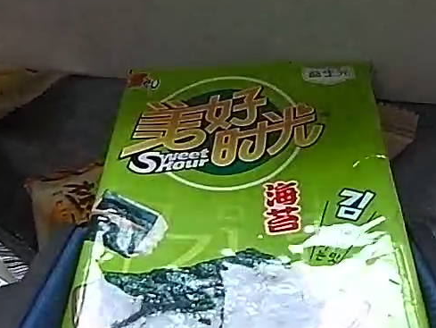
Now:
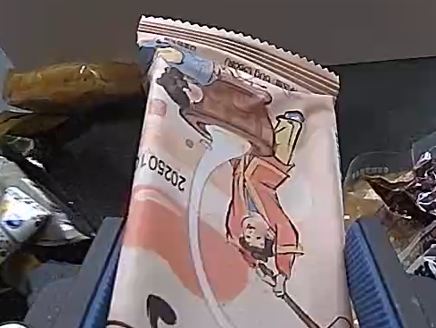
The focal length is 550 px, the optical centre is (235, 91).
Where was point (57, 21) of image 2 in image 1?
out of view
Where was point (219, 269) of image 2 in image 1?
moved
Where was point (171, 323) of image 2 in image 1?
moved
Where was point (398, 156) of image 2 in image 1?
hidden
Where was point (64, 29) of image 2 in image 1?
out of view
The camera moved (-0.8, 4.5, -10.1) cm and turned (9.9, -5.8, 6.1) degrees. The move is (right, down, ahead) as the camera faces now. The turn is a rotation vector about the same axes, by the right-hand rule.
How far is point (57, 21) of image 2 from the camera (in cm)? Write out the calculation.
In image 1: out of view, so can't triangulate
Estimated depth ≈ 31.2 cm
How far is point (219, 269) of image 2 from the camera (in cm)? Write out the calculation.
In image 1: it moved, so can't triangulate
Estimated depth ≈ 9.9 cm
